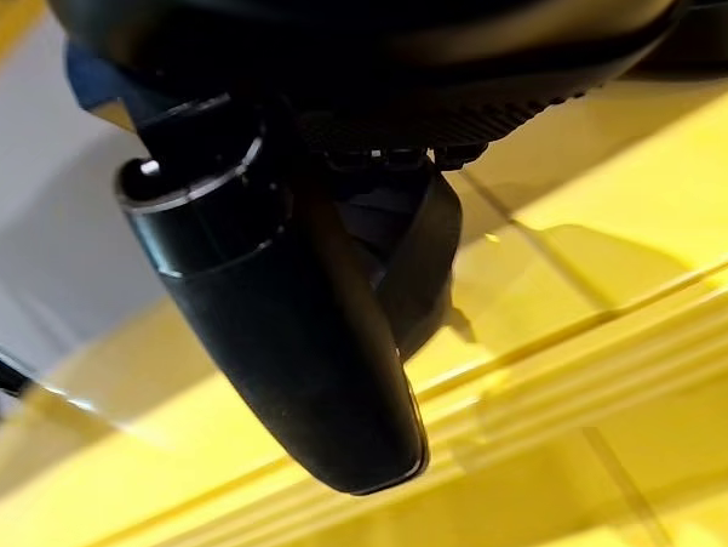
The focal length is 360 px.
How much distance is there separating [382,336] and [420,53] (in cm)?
4.7

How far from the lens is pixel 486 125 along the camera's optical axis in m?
0.062

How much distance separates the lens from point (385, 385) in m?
0.072

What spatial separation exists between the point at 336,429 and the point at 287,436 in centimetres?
1.0

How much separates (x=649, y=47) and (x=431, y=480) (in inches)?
6.27

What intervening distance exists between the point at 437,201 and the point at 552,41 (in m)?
0.076

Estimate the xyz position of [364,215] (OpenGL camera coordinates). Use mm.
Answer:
(0, 19, -117)

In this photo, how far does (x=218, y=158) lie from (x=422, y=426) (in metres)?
0.070

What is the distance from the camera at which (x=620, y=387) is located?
0.402 feet

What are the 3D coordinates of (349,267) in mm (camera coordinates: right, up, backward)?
(-2, 1, -62)

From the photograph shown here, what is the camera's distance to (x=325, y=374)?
6.5 cm

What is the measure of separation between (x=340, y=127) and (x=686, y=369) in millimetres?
139

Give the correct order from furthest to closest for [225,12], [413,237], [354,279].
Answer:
1. [413,237]
2. [354,279]
3. [225,12]

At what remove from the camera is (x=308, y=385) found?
6.5 centimetres

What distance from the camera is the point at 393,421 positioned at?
0.245ft

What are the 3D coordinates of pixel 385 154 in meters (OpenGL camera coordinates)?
(0.006, 0.034, -0.106)

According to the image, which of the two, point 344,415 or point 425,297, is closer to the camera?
point 344,415

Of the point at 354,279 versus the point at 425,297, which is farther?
the point at 425,297

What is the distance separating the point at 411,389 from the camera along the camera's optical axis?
0.266ft

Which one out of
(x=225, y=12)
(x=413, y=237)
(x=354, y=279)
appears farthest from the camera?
(x=413, y=237)

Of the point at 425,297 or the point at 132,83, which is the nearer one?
the point at 132,83

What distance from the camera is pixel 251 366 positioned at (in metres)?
0.062

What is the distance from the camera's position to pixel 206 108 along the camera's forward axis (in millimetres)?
48
